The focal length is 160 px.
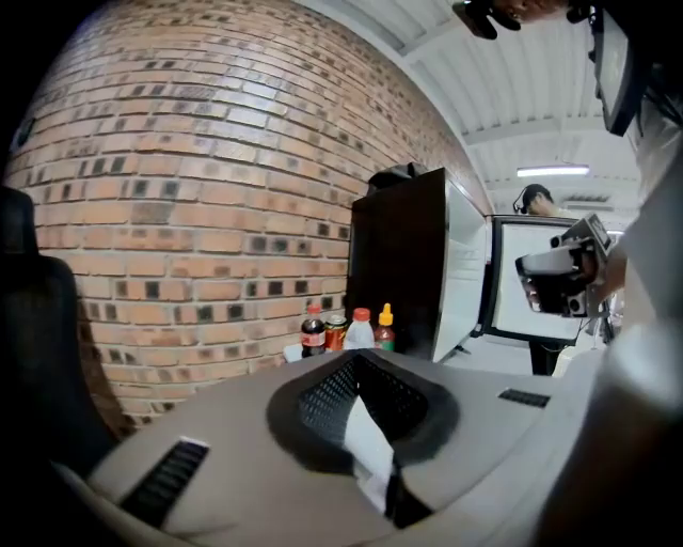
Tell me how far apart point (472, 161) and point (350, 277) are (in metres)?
2.553

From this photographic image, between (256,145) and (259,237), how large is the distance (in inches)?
10.23

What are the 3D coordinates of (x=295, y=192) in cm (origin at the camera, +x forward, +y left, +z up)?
(43.1, 16.8, 22.0)

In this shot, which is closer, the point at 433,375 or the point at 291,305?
the point at 433,375

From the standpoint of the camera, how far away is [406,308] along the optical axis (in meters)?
0.367

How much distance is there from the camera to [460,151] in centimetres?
136.7

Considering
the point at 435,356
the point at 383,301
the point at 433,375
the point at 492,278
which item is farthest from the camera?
the point at 492,278

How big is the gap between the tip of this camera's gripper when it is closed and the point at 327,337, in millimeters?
318

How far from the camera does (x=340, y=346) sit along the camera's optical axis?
401 millimetres

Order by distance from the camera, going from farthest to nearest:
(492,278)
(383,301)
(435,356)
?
(492,278), (383,301), (435,356)

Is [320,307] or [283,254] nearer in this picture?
[283,254]

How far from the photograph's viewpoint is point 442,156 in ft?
3.404

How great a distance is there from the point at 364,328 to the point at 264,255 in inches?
12.45

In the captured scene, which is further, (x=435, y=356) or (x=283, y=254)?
(x=283, y=254)

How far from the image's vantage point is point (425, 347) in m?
0.315

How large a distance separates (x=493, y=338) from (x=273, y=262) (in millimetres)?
796

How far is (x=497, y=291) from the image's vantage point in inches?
18.45

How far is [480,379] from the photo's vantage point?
1.93 inches

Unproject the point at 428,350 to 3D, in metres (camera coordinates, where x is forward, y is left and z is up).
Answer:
(0.308, -0.163, -0.178)

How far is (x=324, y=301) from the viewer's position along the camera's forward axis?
532 mm

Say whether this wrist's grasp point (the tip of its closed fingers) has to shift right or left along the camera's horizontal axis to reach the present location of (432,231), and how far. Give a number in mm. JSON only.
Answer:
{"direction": "right", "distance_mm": 160}

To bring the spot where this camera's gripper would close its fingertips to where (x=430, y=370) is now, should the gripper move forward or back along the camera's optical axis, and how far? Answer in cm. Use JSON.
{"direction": "back", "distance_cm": 4.3}

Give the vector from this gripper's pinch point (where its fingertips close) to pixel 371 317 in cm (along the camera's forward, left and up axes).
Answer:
(35.2, -4.9, -9.2)

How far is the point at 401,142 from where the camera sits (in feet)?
2.321

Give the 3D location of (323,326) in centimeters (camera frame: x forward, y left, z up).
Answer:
(38.3, 7.1, -14.4)

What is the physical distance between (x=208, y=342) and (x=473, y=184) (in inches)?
108.02

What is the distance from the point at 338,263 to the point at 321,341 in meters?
0.269
